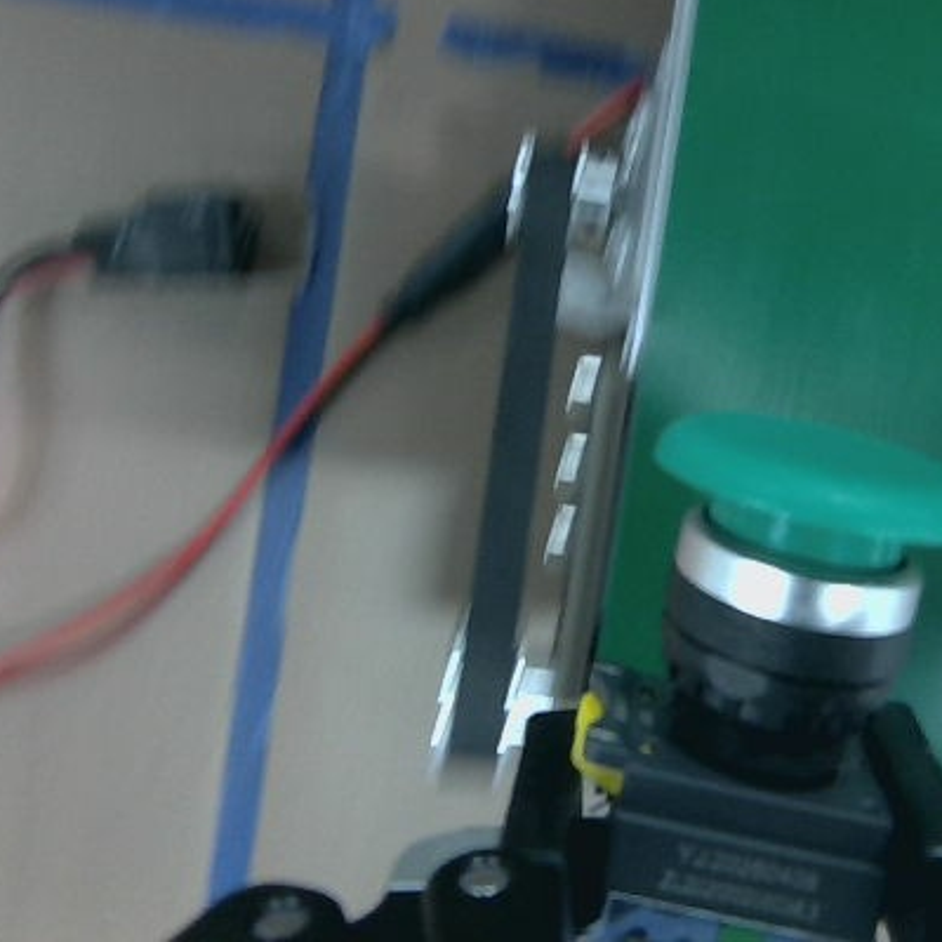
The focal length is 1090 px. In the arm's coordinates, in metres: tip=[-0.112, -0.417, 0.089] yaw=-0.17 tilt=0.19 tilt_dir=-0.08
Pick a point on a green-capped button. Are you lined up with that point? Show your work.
Green-capped button: pixel (825, 495)
Spot straight below the gripper: (715, 772)
Gap right in the image ≈ -0.002 m
Gap up in the image ≈ 0.050 m
Image right, in the arm's axes = (cos(yaw), sin(yaw)) = (cos(-0.17), sin(-0.17)) = (0.986, -0.169)
Image up, in the arm's axes = (-sin(yaw), cos(yaw)) = (0.169, 0.986)
Move = gap right · image right + gap up · image up = -0.002 · (0.986, -0.169) + 0.050 · (0.169, 0.986) = (0.006, 0.050) m
Goal = tip + move = (-0.112, -0.417) + (0.006, 0.050) = (-0.106, -0.367) m
Length of the move = √(0.006² + 0.050²) = 0.050 m
Lined up (within 0.02 m)? 0.050 ≥ 0.02, so no
